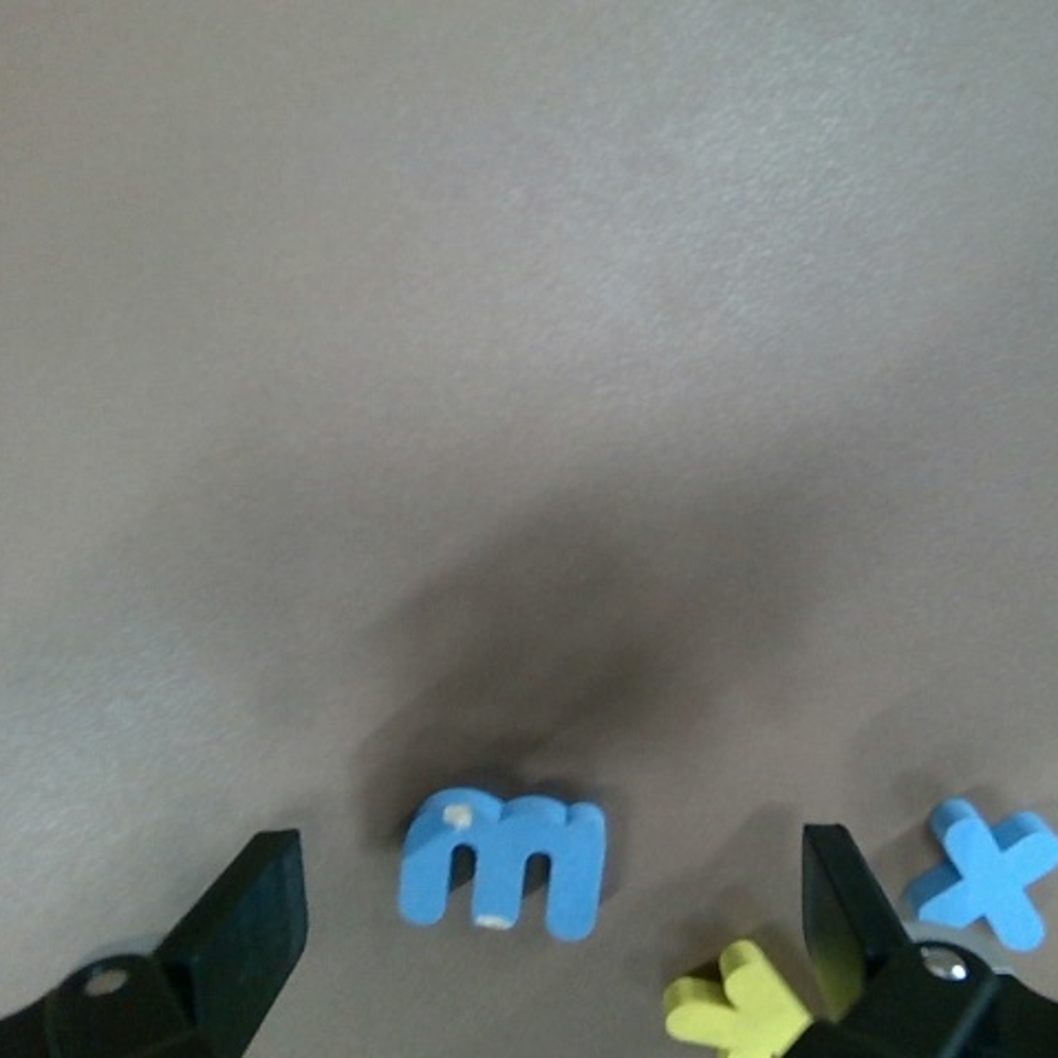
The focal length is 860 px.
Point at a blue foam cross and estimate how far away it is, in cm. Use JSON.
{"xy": [997, 860], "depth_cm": 15.6}
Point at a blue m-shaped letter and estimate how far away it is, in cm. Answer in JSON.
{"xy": [508, 832], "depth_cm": 15.4}
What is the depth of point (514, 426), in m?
0.149
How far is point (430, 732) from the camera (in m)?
0.159
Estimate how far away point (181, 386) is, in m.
0.147
